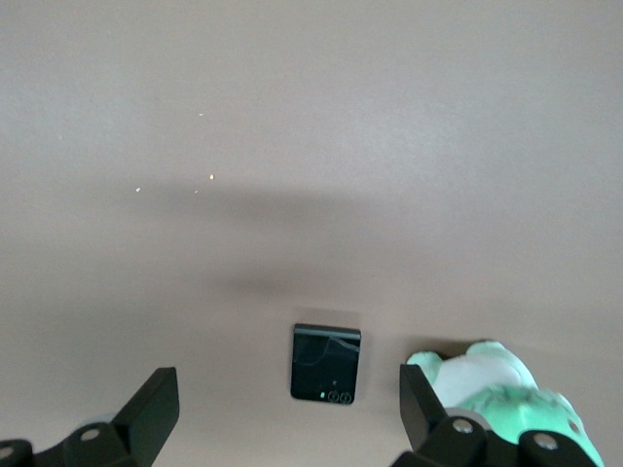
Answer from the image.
Am I right that pixel (381, 15) is closer to the camera than the phone at (325, 364), or not? Return a boolean. Answer: true
Camera-to-pixel (344, 333) range? Answer: I'd estimate 39.3 cm.
What's the camera's distance to pixel (48, 134)? Answer: Close to 39.0 cm.
What's the distance between the phone at (325, 364) and pixel (381, 15)? Answer: Roughly 34.6 cm in a straight line.
what depth is pixel (114, 193) at Answer: About 39.4 cm.
